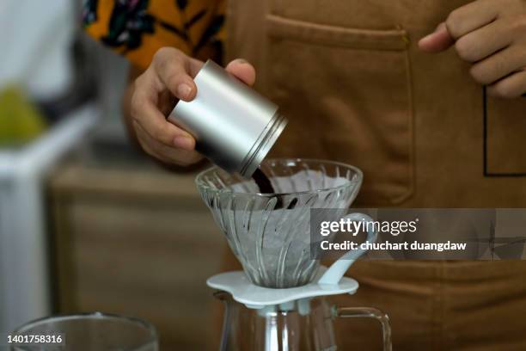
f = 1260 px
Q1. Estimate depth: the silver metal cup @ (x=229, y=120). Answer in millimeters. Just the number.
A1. 843

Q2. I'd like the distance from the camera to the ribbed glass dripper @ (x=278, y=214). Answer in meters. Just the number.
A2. 0.837

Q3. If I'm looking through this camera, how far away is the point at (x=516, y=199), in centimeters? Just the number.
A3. 103.1

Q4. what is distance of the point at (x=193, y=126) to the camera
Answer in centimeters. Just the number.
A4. 85.3

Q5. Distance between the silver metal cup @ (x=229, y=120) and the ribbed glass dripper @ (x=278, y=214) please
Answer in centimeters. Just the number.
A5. 7.1

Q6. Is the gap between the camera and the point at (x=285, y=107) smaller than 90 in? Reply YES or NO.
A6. YES

